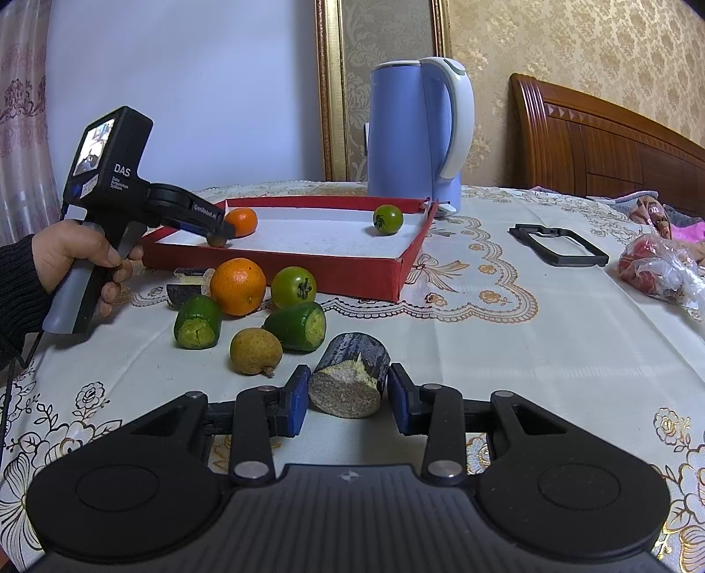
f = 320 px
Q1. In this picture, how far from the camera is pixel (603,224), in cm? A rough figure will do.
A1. 43 cm

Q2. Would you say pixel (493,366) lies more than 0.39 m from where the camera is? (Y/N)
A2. N

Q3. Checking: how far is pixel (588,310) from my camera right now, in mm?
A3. 221 mm

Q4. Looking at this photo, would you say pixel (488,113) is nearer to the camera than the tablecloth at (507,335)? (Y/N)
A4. N

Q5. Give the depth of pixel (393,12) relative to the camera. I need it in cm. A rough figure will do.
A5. 74 cm

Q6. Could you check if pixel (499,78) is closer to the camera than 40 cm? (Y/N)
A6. N

